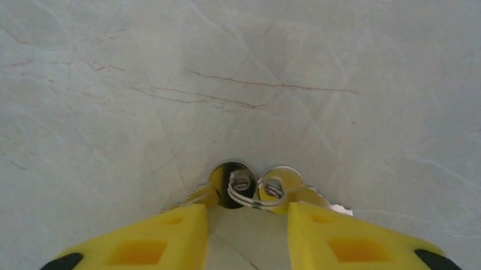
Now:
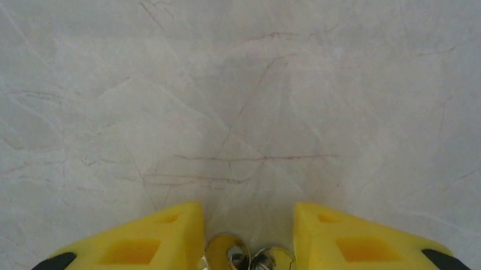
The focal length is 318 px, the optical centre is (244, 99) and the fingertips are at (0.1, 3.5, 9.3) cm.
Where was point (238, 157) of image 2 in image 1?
[255, 81]
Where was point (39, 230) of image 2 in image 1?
[39, 132]
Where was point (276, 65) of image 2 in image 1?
out of view
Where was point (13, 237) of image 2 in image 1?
[10, 136]
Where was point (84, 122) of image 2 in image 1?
[96, 23]
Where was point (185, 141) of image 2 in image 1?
[202, 57]
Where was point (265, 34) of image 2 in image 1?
out of view
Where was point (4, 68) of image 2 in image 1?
out of view
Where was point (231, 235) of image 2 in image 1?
[240, 161]
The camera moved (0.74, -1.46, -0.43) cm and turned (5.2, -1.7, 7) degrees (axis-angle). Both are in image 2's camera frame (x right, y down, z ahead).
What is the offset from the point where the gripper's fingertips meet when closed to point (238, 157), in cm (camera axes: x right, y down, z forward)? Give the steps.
Match in image 1: (255, 81)
Lens distortion: small
Corrected for the turn = (255, 81) rotated by (-5.2, 1.7, -7) degrees = (264, 108)
Shift in y = 108 - 157 = -49 px
Pixels from centre = 108 - 99 = 9 px
Depth = (focal length * move down - pixels from centre * move ahead) / shift = (318 * (-1.46) - 9 * (-0.43)) / (-49) = (-464.28 - (-3.87)) / (-49) = -460.41 / (-49) = 9.4 cm
Right of the camera = (x - centre x) * depth / focal length = (238 - 244) * 9.4 / 318 = -0.2 cm
Down from the camera = (y - centre y) * depth / focal length = (157 - 99) * 9.4 / 318 = 1.7 cm
Offset = (right, down, depth) - fingertips = (-0.2, 1.7, 9.4) - (0.1, 3.5, 9.3) = (-0.3, -1.8, 0.1) cm
If I closed now, would that point be between the fingertips? maybe
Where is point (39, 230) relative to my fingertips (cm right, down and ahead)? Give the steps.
Match in image 1: (39, 132)
Lens distortion: small
Corrected for the turn = (39, 132) rotated by (-5.2, 1.7, -7) degrees = (56, 185)
Shift in y = 185 - 230 = -45 px
Pixels from centre = 185 - 99 = 86 px
Depth = (focal length * move down - pixels from centre * move ahead) / shift = (318 * (-1.46) - 86 * (-0.43)) / (-45) = (-464.28 - (-36.98)) / (-45) = -427.3 / (-45) = 9.5 cm
Right of the camera = (x - centre x) * depth / focal length = (39 - 244) * 9.5 / 318 = -6.1 cm
Down from the camera = (y - centre y) * depth / focal length = (230 - 99) * 9.5 / 318 = 3.9 cm
Offset = (right, down, depth) - fingertips = (-6.1, 3.9, 9.5) - (0.1, 3.5, 9.3) = (-6.2, 0.4, 0.2) cm
If I closed now, would that point be between the fingertips? no
